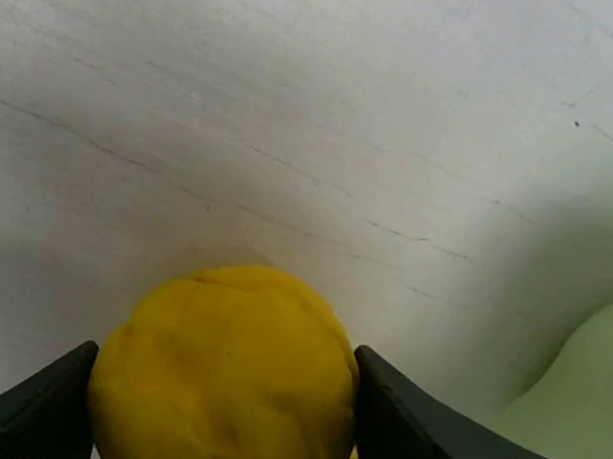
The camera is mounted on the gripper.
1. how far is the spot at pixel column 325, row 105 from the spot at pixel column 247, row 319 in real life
2.2 inches
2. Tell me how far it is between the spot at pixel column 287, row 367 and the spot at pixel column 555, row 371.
4.2 inches
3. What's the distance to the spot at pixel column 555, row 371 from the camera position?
7.3 inches
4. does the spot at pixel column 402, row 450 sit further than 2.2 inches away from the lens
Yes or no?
Yes
